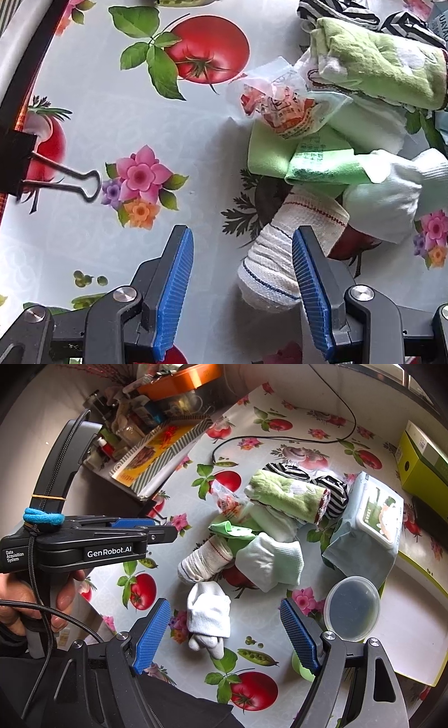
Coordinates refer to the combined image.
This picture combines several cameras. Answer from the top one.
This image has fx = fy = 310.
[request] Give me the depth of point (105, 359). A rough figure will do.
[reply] 0.06 m
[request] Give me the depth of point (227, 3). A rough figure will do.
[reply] 0.25 m
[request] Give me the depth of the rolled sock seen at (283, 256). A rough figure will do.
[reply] 0.17 m
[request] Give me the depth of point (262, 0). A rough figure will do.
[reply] 0.25 m
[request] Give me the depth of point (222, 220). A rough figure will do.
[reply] 0.22 m
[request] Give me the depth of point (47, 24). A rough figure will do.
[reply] 0.25 m
